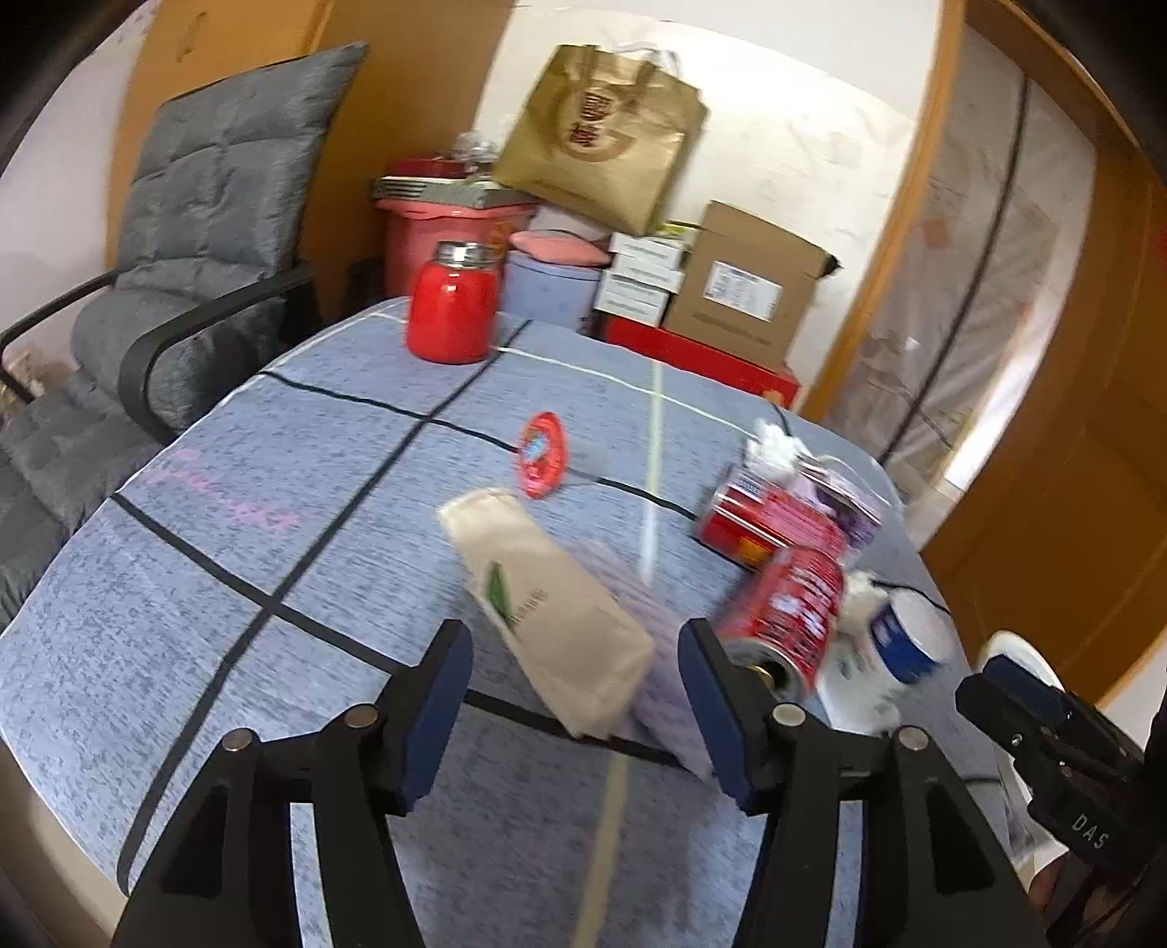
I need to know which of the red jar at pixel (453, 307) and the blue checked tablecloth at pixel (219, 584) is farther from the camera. The more distant is the red jar.
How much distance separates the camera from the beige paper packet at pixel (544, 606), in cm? Approximately 14 cm.
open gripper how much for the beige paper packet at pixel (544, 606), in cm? Probably around 4 cm.
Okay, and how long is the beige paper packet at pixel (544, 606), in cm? I make the beige paper packet at pixel (544, 606) about 9 cm.
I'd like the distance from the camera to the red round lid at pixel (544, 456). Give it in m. It's 0.25 m away.
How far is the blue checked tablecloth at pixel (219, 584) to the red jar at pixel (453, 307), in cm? Looks like 28 cm.
